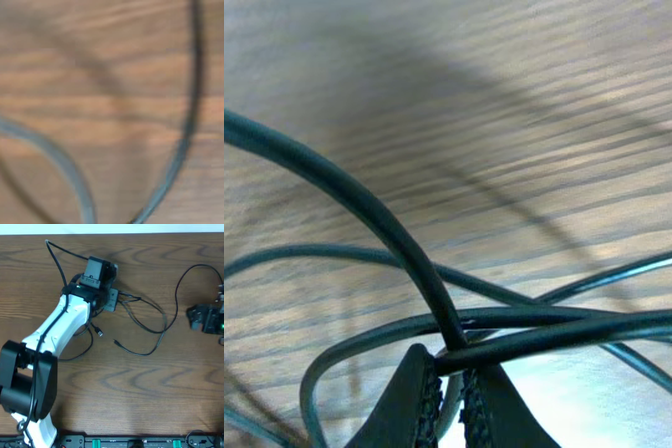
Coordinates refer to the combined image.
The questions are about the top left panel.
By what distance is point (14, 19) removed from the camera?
12.98 inches

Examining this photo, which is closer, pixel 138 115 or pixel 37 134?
pixel 138 115

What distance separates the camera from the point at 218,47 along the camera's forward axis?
0.827 feet

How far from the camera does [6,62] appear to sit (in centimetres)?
32.5

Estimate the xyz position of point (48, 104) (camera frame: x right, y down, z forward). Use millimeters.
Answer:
(-39, -5, 301)

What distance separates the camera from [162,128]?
0.259m

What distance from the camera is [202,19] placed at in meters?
0.260

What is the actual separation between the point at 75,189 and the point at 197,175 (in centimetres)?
7.7

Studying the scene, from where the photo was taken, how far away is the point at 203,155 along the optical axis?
244mm

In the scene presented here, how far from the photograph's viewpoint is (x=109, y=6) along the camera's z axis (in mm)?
293

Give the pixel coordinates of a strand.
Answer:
(195, 51)

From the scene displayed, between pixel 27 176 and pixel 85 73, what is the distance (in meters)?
0.075

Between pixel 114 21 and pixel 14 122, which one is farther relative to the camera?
pixel 14 122

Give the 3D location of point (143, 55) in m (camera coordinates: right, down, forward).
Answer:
(0.020, -0.033, 0.274)

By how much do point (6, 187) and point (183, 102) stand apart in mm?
130

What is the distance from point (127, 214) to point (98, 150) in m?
0.042

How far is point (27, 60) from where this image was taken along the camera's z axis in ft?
1.040
